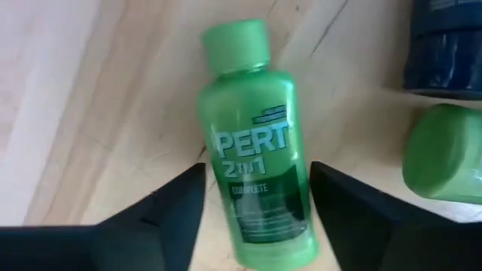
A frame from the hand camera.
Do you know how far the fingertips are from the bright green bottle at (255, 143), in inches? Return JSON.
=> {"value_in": 1.2}
